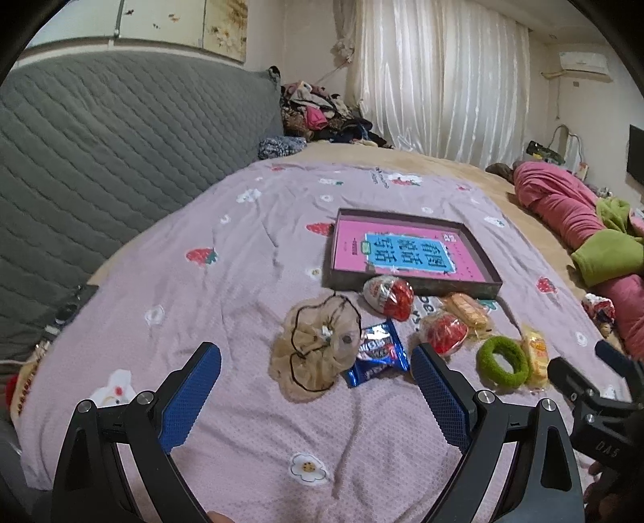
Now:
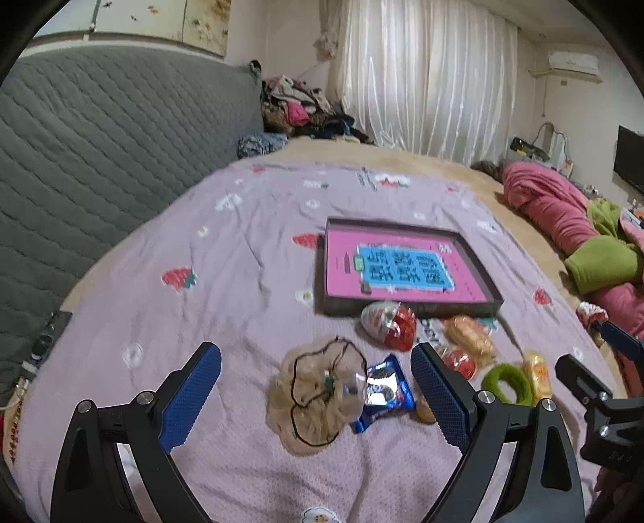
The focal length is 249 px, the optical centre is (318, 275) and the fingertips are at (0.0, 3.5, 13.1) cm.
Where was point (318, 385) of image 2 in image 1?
[316, 338]
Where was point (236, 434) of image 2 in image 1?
[239, 380]
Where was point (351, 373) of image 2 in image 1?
[347, 327]
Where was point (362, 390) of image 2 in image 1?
[356, 343]
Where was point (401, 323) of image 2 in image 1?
[398, 293]
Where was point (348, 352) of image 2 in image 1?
[345, 309]
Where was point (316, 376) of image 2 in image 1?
[316, 331]
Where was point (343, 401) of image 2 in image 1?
[338, 351]
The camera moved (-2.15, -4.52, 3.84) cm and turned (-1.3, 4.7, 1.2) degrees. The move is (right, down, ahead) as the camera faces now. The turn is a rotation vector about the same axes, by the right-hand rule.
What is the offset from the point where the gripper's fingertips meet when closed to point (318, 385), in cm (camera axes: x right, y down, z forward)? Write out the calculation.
Same point in image 1: (316, 338)
Lens distortion: too large to triangulate
Estimated depth ≈ 22.3 cm
Right of the camera ≈ 0.0 cm
Down from the camera ≈ 10.5 cm
From the fingertips = (right, down, depth) − fingertips = (0.0, 10.5, 22.3) − (0.0, 3.5, 13.1) = (0.0, 7.0, 9.2) cm
Between the fingers? no
